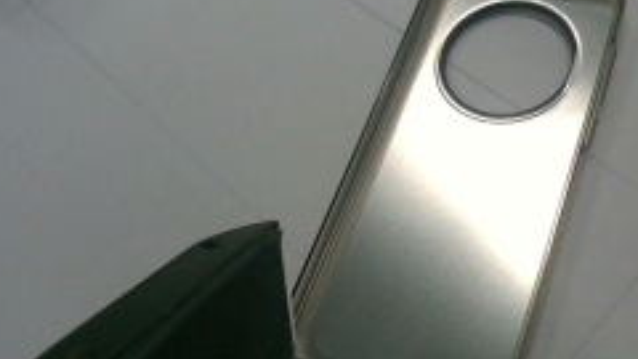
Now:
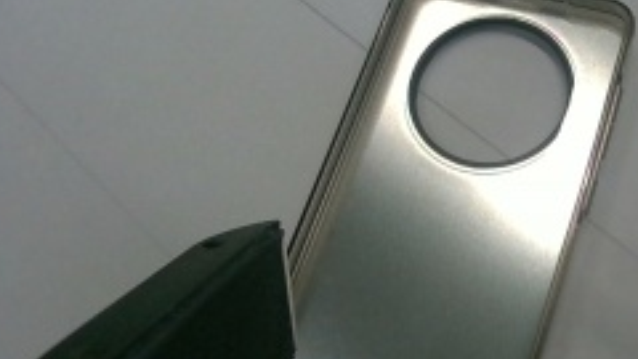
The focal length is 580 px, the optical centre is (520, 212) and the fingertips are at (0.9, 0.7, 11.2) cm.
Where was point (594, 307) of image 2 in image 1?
[598, 223]
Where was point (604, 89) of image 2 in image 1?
[600, 53]
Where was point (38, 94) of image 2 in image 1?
[133, 78]
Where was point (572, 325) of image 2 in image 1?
[580, 238]
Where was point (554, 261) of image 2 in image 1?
[560, 193]
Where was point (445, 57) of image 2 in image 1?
[469, 35]
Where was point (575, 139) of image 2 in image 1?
[577, 94]
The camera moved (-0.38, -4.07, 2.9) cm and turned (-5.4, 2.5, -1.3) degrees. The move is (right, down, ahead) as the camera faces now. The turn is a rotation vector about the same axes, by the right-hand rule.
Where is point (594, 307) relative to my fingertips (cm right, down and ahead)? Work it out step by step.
Same point in image 1: (598, 223)
Lens distortion: small
Corrected for the turn = (598, 223) rotated by (5.4, -2.5, 1.3) degrees = (573, 170)
Shift in y = 170 − 307 = -137 px
Pixels from centre = 170 − 212 = -42 px
Depth = (focal length × move down − pixels from centre × move ahead) / shift = (580 × (-4.07) − (-42) × 2.9) / (-137) = (-2360.6 − (-121.8)) / (-137) = -2238.8 / (-137) = 16.3 cm
Right of the camera = (x − centre x) × depth / focal length = (594 − 520) × 16.3 / 580 = 2.1 cm
Down from the camera = (y − centre y) × depth / focal length = (307 − 212) × 16.3 / 580 = 2.7 cm
From the fingertips = (right, down, depth) − fingertips = (2.1, 2.7, 16.3) − (0.9, 0.7, 11.2) = (1.2, 2.0, 5.1) cm
Between the fingers? no
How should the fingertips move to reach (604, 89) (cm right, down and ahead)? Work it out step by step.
Same point in image 1: (600, 53)
Lens distortion: small
Corrected for the turn = (600, 53) rotated by (5.4, -2.5, 1.3) degrees = (581, -5)
Shift in y = -5 − 89 = -94 px
Pixels from centre = -5 − 212 = -217 px
Depth = (focal length × move down − pixels from centre × move ahead) / shift = (580 × (-4.07) − (-217) × 2.9) / (-94) = (-2360.6 − (-629.3)) / (-94) = -1731.3 / (-94) = 18.4 cm
Right of the camera = (x − centre x) × depth / focal length = (604 − 520) × 18.4 / 580 = 2.7 cm
Down from the camera = (y − centre y) × depth / focal length = (89 − 212) × 18.4 / 580 = -3.9 cm
From the fingertips = (right, down, depth) − fingertips = (2.7, -3.9, 18.4) − (0.9, 0.7, 11.2) = (1.8, -4.6, 7.2) cm
Between the fingers? no
